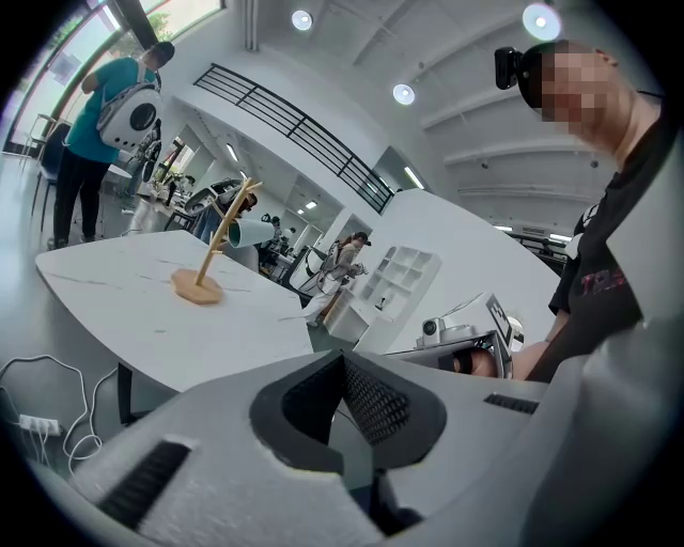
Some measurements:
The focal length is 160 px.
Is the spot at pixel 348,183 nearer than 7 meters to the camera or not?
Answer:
Yes
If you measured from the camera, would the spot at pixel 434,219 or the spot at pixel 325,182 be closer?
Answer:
spot at pixel 434,219
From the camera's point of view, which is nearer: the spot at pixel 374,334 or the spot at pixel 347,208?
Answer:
spot at pixel 374,334
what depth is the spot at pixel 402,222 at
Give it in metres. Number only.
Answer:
3.25
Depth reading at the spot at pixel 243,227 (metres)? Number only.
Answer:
0.37
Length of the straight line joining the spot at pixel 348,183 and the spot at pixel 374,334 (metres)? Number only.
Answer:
3.55
